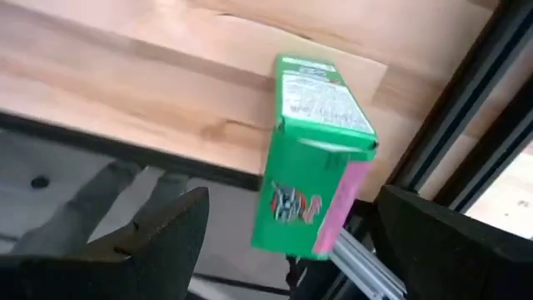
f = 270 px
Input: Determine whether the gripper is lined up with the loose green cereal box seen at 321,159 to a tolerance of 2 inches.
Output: Yes
